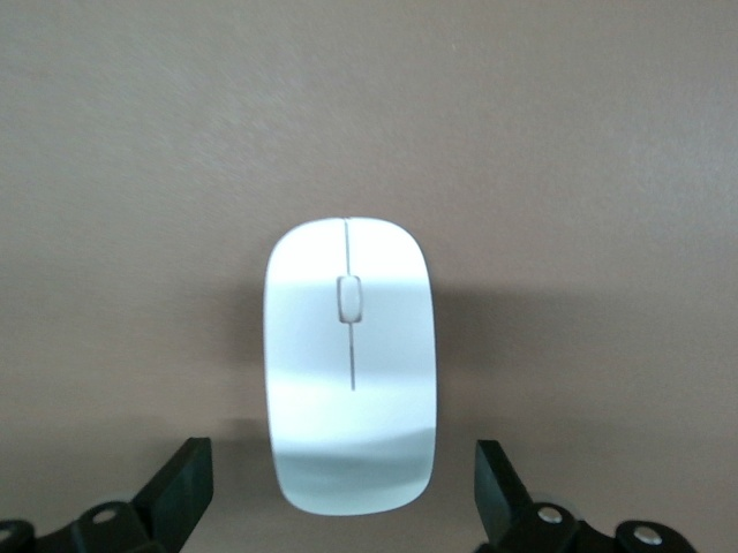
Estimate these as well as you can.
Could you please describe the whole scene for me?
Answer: A white computer mouse with a scroll wheel lies near the middle of a plain brownish-grey surface, with bands of light and shadow across it. Two black gripper fingers reach in from the lower left and lower right corners. No other objects are in view.
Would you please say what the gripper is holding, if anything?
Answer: Nothing, it appears empty.
Roughly how far is pixel column 467, row 23 from pixel column 358, row 189 in the actual scene? Measure in centimeters.
Answer: 7.1
how far is it pixel column 427, row 389 to the small glossy white oval mouse at column 349, row 366
Measure in centimeters.
Answer: 2.8
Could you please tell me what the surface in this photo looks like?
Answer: It is a plain, smooth, brownish-grey surface with soft shadows and patches of light.
Pixel column 358, row 189 is how far from the camera? Measure in centimeters.
Answer: 16.4
